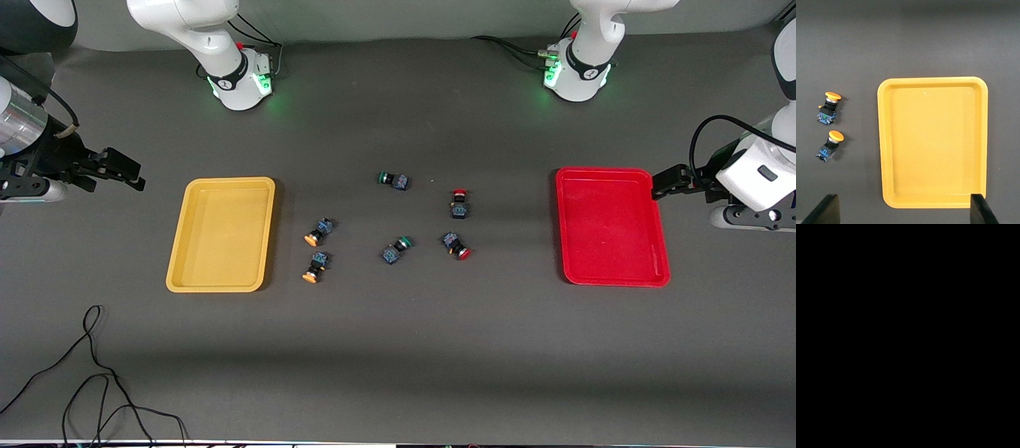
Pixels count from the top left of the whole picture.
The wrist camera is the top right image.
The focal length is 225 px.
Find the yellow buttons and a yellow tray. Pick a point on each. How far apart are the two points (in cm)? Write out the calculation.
Yellow buttons: at (830, 107), depth ≈ 56.3 cm
Yellow tray: at (930, 142), depth ≈ 58.3 cm
Offset across the image ≈ 26.8 cm
Depth offset = 58.3 - 56.3 = 2.0 cm
Straight-line distance = sqrt(offset across the image^2 + depth offset^2) = sqrt(26.8^2 + 2.0^2) = 26.9 cm
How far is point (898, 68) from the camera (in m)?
0.563
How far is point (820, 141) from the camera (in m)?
0.605
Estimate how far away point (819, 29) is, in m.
0.560
